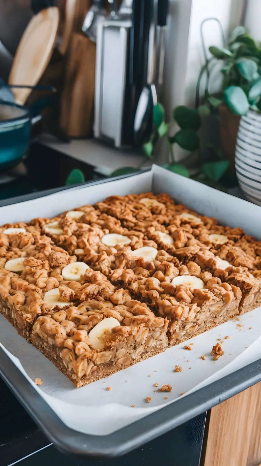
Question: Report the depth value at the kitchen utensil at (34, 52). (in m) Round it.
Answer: 1.2 metres

